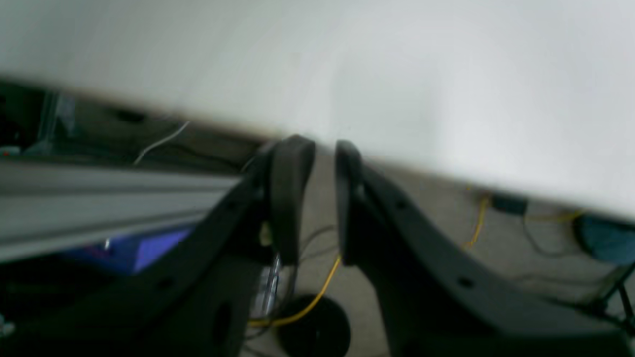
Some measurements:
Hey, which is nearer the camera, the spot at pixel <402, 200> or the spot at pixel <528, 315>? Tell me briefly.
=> The spot at pixel <528, 315> is in front.
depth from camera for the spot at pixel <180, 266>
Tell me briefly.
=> It's roughly 6 cm from the lens.
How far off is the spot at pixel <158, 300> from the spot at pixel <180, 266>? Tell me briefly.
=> About 1 cm.
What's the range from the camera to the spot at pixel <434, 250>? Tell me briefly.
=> About 6 cm from the camera.
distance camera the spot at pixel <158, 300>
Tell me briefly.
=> 5 cm, roughly.
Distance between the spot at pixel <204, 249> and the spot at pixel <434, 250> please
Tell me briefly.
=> Approximately 5 cm.
